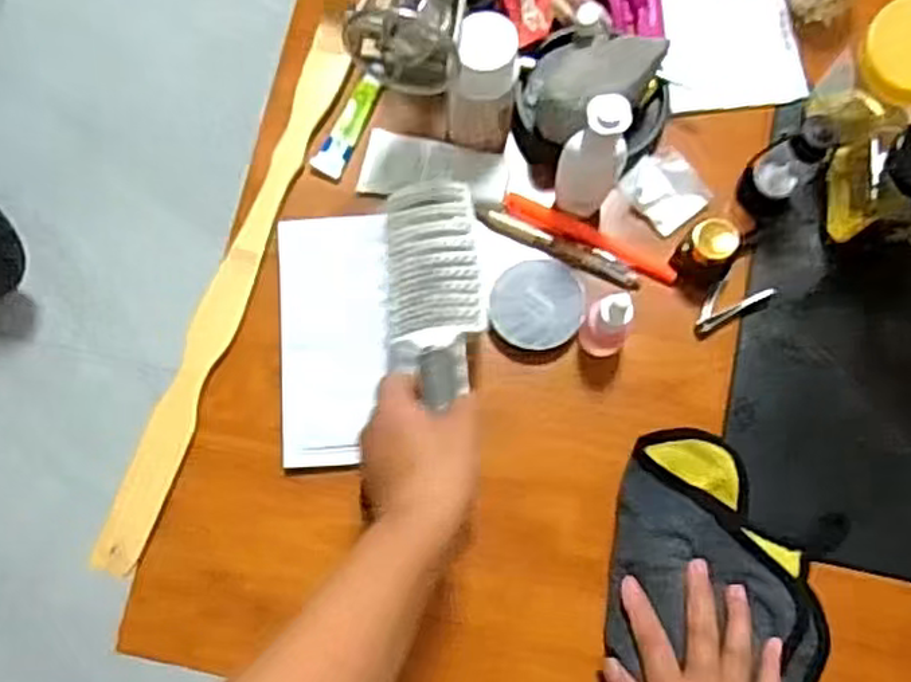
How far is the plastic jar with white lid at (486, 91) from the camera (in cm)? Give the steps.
Edges: (492, 11), (474, 150)
Actual span ≈ 10.1 cm
Span in the image = √((492 − 474)² + (150 − 11)²) = 140 px
Focal length ≈ 850 px
Distance = focal length × actual span ÷ span in the image = 850 × 10.1 ÷ 140 = 61.3 cm
